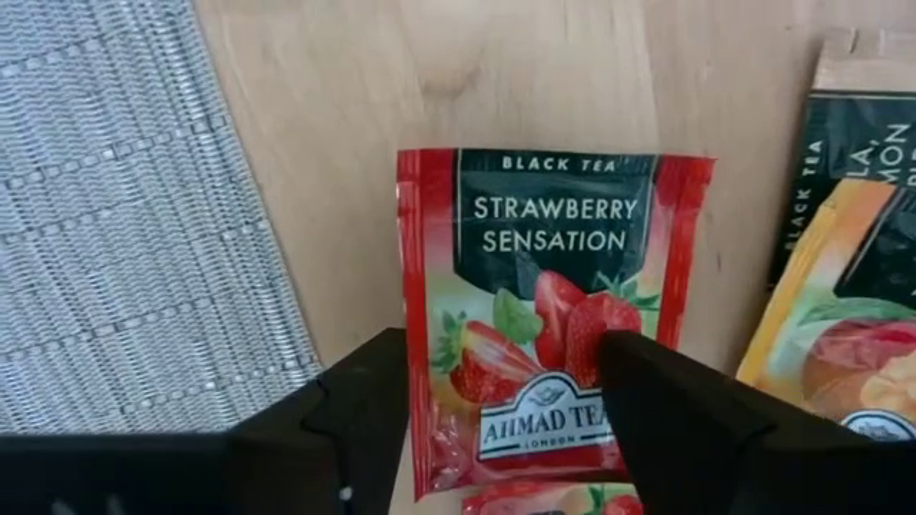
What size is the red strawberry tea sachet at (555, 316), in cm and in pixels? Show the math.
Real size ≈ 6.9 cm
Edge pixels: (555, 152), (555, 475)
Apparent size = 475 − 152 = 323 px
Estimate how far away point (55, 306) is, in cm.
10.2
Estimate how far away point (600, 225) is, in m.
0.09
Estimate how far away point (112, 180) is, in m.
0.10
